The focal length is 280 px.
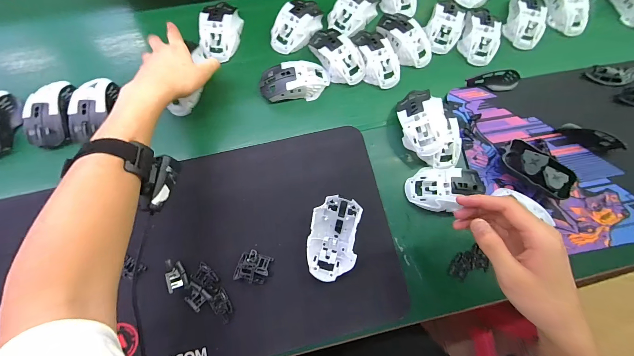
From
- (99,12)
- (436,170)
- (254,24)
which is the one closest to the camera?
(436,170)

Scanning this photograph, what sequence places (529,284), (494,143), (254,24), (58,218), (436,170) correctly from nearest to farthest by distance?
(58,218)
(529,284)
(436,170)
(494,143)
(254,24)

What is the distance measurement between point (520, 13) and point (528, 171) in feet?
0.993

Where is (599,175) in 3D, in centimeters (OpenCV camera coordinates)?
(45.1, -0.4, 44.6)

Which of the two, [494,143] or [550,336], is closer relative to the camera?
[550,336]

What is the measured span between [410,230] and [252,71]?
1.233 feet

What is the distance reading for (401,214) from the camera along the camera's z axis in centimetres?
43.1

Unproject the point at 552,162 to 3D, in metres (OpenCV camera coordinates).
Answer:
(0.361, -0.023, 0.429)

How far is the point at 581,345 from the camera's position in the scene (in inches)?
10.52

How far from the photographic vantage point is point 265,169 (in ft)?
1.500

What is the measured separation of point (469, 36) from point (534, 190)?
0.947 ft

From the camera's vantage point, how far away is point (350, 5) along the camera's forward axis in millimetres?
499

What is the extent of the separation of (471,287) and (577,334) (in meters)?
0.143

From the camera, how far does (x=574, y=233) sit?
43.5 cm

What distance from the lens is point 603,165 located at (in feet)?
1.468

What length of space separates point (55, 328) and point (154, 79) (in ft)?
0.904

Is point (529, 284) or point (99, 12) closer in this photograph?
point (529, 284)

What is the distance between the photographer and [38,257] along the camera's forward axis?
21.5 cm

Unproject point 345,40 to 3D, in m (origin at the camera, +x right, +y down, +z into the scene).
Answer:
(0.047, -0.233, 0.474)

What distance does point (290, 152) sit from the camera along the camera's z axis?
460 mm

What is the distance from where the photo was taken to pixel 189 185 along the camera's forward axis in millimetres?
417

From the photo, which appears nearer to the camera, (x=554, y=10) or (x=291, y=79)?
(x=291, y=79)

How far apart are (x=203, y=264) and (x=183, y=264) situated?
2.7cm
